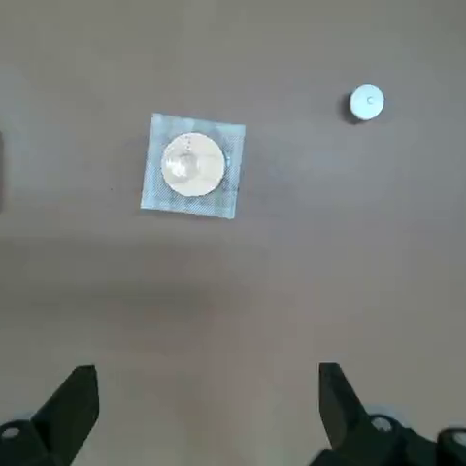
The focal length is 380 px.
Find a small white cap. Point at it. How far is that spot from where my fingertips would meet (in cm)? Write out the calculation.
Where the fingertips would meet: at (211, 366), depth ≈ 15.6 cm
Small white cap: at (368, 97), depth ≈ 57.9 cm
Forward = object depth − fingertip depth = 57.9 − 15.6 = 42.3 cm
Right of the fingertips ≈ 21.9 cm
Down from the fingertips ≈ -26.7 cm
Distance = √(forward² + right² + down²) = √(42.3² + 21.9² + (-26.7)²) = 54.6 cm
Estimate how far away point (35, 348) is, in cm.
66.3
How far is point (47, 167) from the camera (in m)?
0.627
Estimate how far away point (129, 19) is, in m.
0.599
